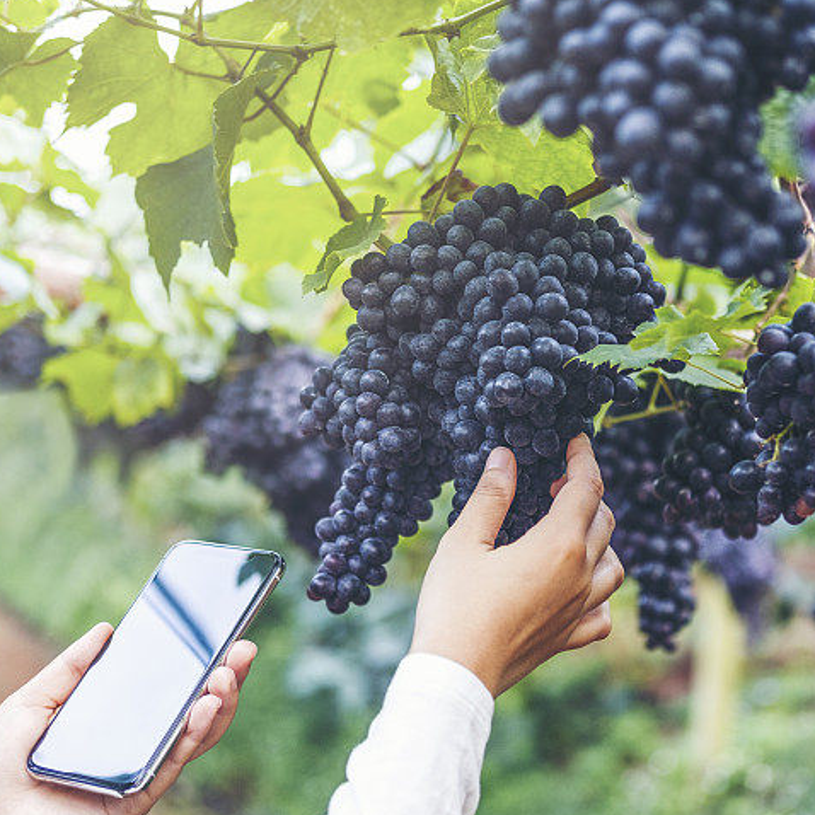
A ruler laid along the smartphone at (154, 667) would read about 5.1 inches.
